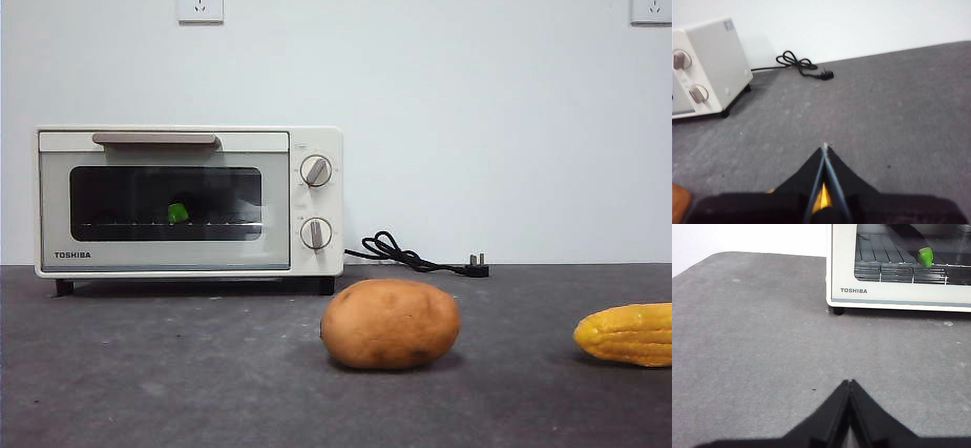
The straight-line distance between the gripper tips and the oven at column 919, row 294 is 321 mm.
